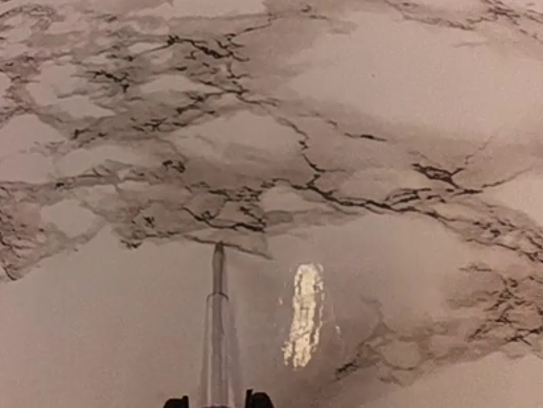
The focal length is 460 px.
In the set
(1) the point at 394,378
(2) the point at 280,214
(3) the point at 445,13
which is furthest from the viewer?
(3) the point at 445,13

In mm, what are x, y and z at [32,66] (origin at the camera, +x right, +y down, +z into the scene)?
(-106, -62, 178)

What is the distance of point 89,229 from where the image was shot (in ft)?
0.47

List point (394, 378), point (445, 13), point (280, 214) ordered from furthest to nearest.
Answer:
point (445, 13) > point (280, 214) > point (394, 378)

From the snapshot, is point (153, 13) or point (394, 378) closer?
point (394, 378)

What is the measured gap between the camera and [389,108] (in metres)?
0.16

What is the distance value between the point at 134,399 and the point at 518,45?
0.635ft

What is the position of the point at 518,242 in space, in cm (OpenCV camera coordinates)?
(8.0, 1.3, 13.3)

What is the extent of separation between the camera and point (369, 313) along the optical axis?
0.422 feet

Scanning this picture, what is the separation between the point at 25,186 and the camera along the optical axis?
15.3 cm

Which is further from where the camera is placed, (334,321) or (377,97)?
(377,97)

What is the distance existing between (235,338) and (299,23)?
123 millimetres

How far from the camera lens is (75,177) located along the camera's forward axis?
153mm

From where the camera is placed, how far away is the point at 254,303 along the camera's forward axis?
13.2cm

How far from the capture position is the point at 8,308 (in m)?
0.13

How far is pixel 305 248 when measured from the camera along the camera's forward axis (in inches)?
5.42

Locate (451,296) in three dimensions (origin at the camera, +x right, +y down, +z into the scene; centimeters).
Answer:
(5.4, 2.8, 12.9)

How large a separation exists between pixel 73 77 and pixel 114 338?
0.11 metres

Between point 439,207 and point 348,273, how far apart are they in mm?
37

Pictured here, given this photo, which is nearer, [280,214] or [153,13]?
[280,214]

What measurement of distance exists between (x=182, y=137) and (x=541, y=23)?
0.538 ft

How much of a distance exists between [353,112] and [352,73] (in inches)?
0.71

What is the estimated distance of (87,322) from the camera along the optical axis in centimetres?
13.2
